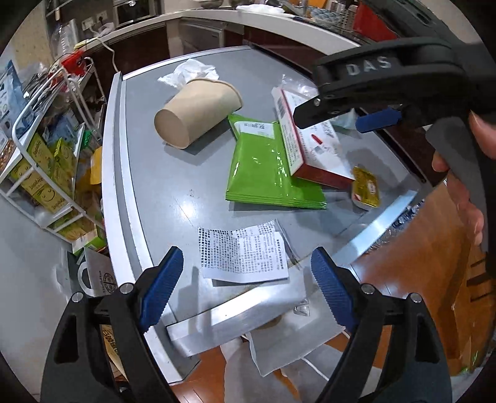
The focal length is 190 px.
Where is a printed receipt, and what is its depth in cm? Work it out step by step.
Location: (244, 251)
Opposite edges: (241, 228), (246, 284)
Size in the image = sqrt((246 - 241)**2 + (284 - 228)**2) = 56 px
Actual size ~ 4.7 cm
Depth = focal length * actual size / size in the image = 190 * 4.7 / 56 = 15.9 cm
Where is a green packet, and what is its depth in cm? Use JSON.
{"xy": [266, 164], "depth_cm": 17.5}
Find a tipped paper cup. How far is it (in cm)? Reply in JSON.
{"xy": [196, 112], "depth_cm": 17.5}
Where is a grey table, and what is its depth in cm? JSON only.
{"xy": [161, 185], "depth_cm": 17.9}
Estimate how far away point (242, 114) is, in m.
0.24
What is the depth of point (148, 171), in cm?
18.7
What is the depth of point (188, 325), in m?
0.12
